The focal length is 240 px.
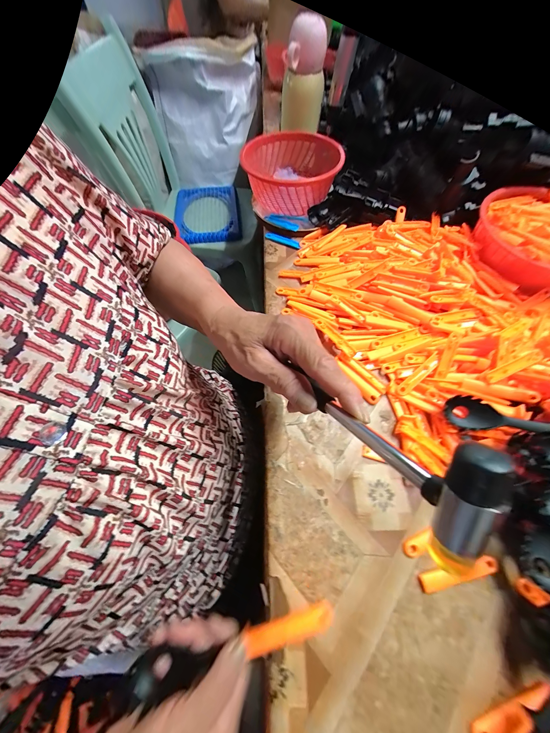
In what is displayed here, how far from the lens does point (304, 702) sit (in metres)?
0.194

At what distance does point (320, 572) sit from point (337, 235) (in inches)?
18.70

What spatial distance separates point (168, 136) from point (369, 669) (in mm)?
1459

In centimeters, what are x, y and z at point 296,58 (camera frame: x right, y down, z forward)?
(3.6, -51.7, 40.7)

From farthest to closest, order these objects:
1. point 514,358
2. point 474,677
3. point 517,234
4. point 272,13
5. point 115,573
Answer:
point 272,13 > point 517,234 > point 514,358 > point 474,677 > point 115,573

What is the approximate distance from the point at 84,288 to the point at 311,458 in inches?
10.41

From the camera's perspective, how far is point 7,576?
0.410 feet

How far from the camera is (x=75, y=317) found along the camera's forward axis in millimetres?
168

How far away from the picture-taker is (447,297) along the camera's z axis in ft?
1.165

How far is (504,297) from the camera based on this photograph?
0.359 metres

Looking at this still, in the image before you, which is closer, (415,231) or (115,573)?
(115,573)

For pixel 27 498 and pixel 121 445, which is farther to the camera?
pixel 121 445

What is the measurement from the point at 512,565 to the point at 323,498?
18.8cm

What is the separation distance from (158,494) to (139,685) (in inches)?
6.18

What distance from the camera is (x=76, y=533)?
149 mm

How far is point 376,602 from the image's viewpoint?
0.725 feet

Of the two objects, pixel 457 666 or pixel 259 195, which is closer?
pixel 457 666

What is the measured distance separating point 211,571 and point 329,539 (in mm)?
167

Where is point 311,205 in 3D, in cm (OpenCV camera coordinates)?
(6.7, -29.7, 44.6)

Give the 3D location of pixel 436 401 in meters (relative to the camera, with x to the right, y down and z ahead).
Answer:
(0.200, 0.043, 0.301)

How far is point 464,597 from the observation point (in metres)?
0.225

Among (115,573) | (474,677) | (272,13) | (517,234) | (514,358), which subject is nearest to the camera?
(115,573)

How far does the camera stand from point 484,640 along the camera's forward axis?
212mm
